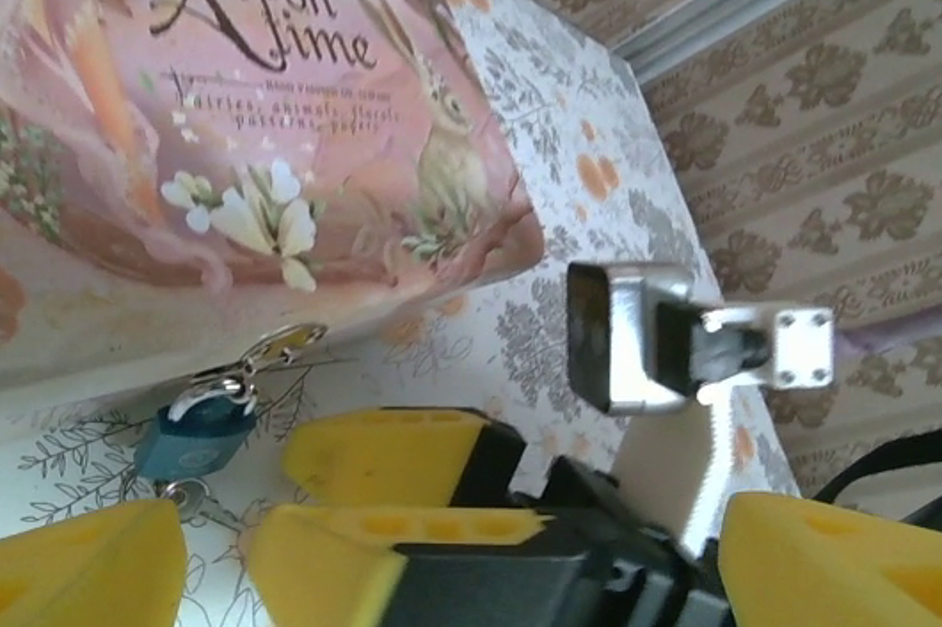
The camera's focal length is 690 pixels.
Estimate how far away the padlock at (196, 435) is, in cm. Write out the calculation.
Real size: about 2.6 cm
Endpoints: (143, 437), (248, 434)
Size in the image = sqrt((248 - 143)^2 + (437 - 434)^2) = 105 px
Depth = focal length * real size / size in the image = 690 * 2.6 / 105 = 17.1 cm
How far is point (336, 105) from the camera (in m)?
0.183
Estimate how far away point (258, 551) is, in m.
0.152
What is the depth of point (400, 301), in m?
0.175
